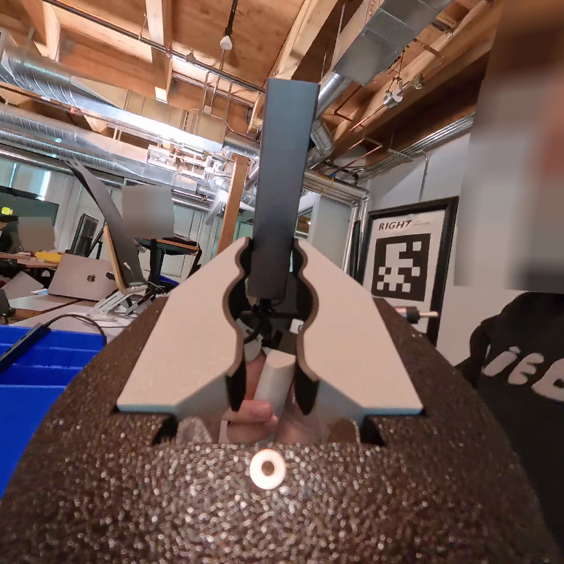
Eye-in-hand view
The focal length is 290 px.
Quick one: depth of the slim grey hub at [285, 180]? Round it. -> 13 centimeters
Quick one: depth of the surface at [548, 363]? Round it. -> 30 centimeters
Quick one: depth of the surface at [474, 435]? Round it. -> 6 centimeters
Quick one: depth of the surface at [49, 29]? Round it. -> 290 centimeters
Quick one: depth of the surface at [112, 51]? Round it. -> 338 centimeters
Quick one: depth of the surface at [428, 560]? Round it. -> 4 centimeters
